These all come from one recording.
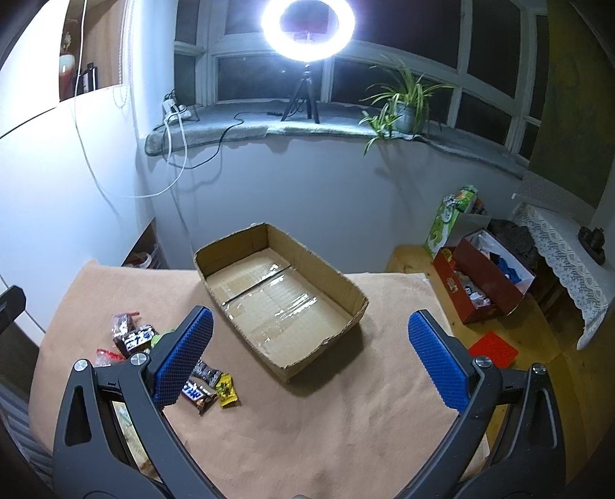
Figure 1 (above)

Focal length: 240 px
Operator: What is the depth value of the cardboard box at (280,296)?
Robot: approximately 0.388 meters
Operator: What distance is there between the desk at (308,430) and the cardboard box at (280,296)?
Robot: approximately 0.222 meters
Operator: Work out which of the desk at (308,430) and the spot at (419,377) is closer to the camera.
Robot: the desk at (308,430)
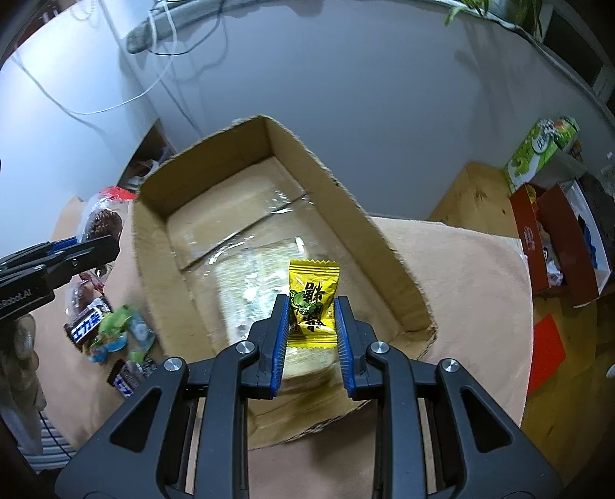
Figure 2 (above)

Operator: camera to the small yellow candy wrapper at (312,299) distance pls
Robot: approximately 0.110 meters
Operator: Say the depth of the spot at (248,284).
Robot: approximately 0.172 meters
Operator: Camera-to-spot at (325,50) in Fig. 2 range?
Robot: approximately 0.368 meters
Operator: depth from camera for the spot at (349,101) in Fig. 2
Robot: approximately 0.487 meters
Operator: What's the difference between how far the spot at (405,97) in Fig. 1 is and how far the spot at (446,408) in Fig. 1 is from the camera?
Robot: approximately 0.333 meters
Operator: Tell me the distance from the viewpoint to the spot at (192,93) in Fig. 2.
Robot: approximately 0.487 meters
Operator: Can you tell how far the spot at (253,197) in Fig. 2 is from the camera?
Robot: approximately 0.241 meters
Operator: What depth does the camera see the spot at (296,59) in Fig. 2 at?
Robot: approximately 0.395 meters
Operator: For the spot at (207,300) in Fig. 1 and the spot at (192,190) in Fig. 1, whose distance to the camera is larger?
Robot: the spot at (192,190) in Fig. 1
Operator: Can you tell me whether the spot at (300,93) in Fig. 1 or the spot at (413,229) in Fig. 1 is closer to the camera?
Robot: the spot at (300,93) in Fig. 1
